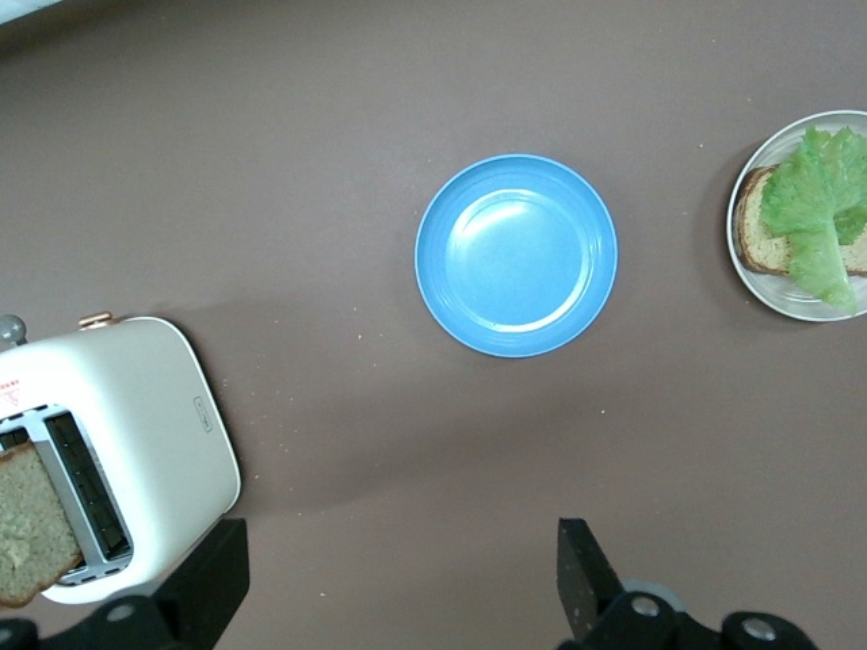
how far is the bread slice seen at (41, 549) off the gripper centerline, left or right, in cm? Roughly is fine. Answer in JSON. Use signs: + is right. -> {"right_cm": -30}
Is the toaster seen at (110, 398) found on the right side of the jaws from the camera's view? Answer in JSON. -> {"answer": false}
How far do I need to slide sideways to line up with the blue plate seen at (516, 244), in cm? Roughly is fine. Answer in JSON. Count right as positive. -> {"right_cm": 9}
For the hand to aim right at the bread slice seen at (41, 549), up or down according to its camera? Answer in JSON. -> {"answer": "down"}
Relative to the claw's center line in the wrist camera, how far up or down is the blue plate, in cm? Roughly is fine. Answer in JSON. Count down as positive. -> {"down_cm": -12}
fingertips to the bread slice seen at (41, 549), forward component along the approach axis only, in cm? Roughly is fine. Answer in JSON. -> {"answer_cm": 23}
